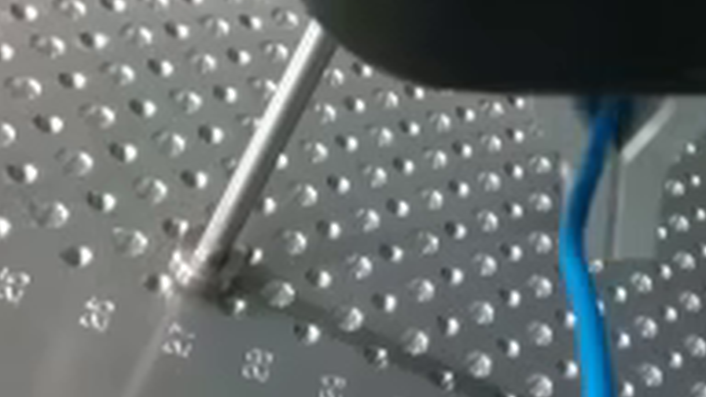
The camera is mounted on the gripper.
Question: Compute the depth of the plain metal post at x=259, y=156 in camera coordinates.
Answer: 27.0 cm

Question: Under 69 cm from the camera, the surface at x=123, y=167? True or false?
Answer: True

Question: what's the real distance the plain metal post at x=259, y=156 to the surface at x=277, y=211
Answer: 5.9 cm

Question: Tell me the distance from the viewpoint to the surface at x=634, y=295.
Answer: 36.4 cm

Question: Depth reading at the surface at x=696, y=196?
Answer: 42.2 cm

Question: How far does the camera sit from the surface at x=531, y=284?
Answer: 35.3 cm

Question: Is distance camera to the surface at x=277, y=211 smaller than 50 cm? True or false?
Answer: True

